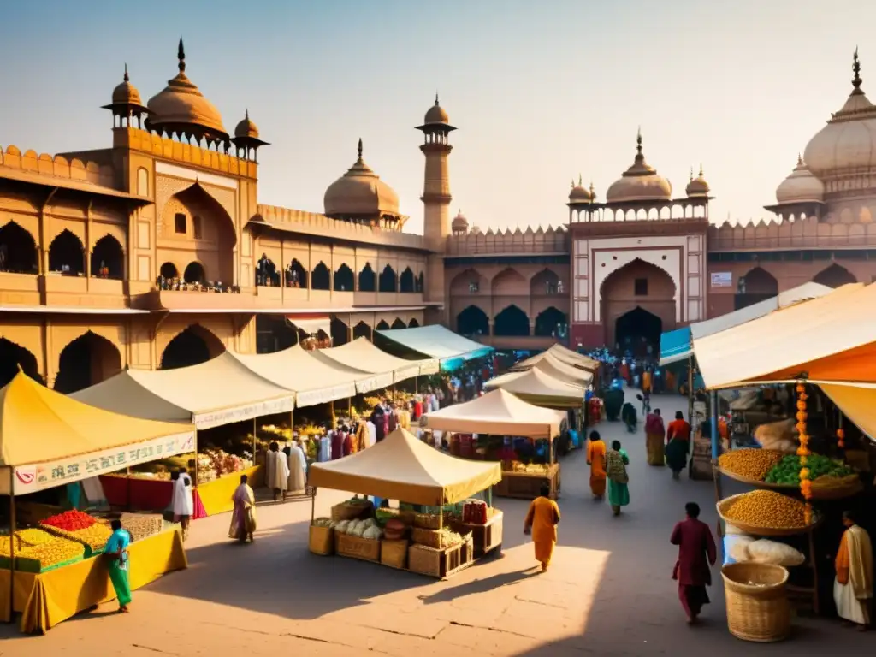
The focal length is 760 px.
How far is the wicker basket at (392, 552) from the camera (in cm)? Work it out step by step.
Endpoints: (394, 539), (394, 568)
Physical size ≈ 30.4 cm
Apparent size = 568 - 539 = 29 px
Distance from the camera = focal length · physical size / apparent size = 760 · 30.4 / 29 = 796.7 cm
